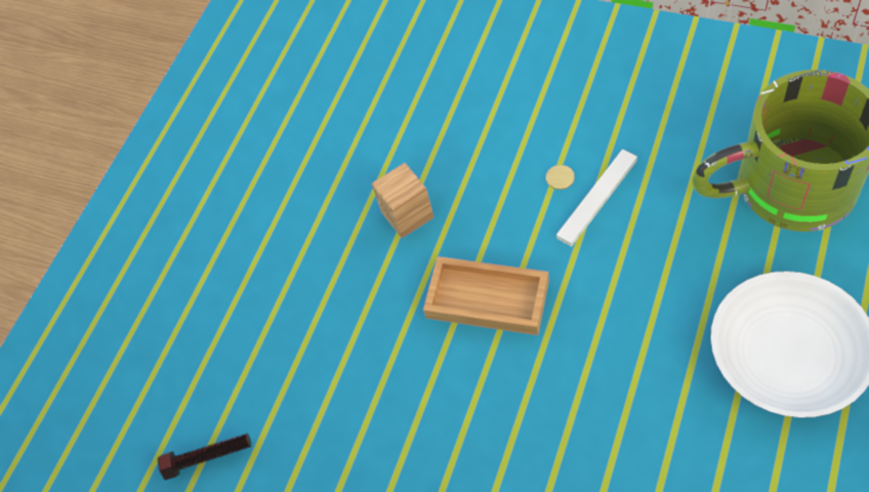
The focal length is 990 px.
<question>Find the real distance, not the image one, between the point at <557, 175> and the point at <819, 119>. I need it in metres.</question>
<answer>0.179</answer>
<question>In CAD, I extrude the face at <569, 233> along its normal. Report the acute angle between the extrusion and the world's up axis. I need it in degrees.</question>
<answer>1</answer>
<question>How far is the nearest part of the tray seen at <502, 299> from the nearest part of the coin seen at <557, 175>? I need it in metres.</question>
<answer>0.073</answer>
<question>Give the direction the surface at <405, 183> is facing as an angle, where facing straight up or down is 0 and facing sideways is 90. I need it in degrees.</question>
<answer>0</answer>
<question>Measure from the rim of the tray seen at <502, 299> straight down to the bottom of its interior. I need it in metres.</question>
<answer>0.008</answer>
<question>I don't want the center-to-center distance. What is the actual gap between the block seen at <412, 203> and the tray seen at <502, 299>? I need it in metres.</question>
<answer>0.035</answer>
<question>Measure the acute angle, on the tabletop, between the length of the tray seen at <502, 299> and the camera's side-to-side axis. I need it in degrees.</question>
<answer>13</answer>
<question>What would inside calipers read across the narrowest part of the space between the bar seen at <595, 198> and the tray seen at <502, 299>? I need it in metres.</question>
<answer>0.030</answer>
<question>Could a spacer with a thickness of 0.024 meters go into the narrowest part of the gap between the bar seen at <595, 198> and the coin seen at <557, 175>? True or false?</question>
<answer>false</answer>
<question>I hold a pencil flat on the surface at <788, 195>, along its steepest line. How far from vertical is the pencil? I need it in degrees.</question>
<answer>0</answer>
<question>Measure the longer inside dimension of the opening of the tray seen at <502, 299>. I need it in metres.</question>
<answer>0.067</answer>
